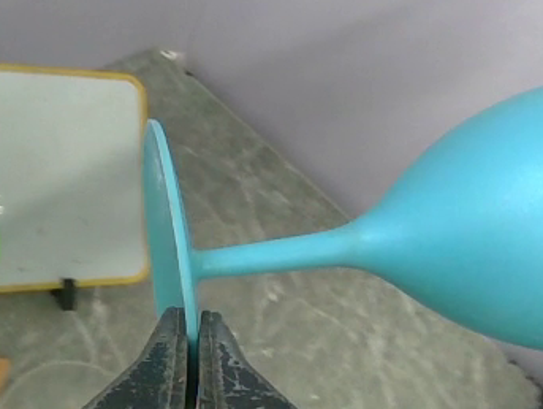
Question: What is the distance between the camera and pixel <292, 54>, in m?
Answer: I'd say 0.856 m.

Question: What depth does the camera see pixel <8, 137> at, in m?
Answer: Its depth is about 0.559 m.

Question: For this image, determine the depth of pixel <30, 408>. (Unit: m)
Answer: About 0.515 m.

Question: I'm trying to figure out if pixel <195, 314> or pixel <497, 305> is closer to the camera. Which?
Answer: The nearer one is pixel <195, 314>.

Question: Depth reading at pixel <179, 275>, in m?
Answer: About 0.138 m from the camera.

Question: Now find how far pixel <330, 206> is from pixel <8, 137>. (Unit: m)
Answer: Close to 0.444 m.

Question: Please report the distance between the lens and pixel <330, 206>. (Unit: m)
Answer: That's 0.857 m.

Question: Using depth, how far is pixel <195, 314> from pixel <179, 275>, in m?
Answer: Somewhere around 0.010 m.

